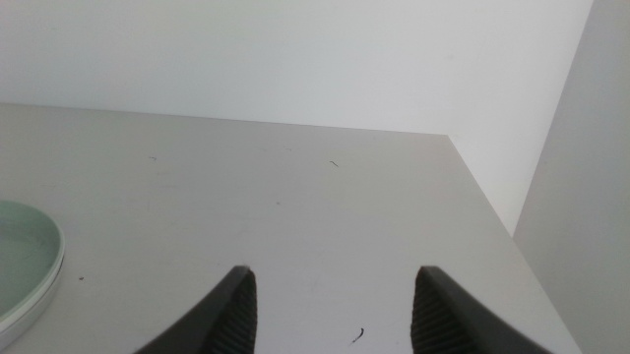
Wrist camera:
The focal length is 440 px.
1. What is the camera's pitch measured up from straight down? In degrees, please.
approximately 62°
